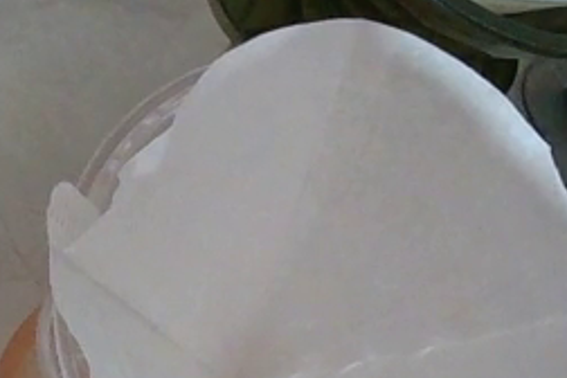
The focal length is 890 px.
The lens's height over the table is 312 mm.
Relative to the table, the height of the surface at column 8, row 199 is 0 mm.
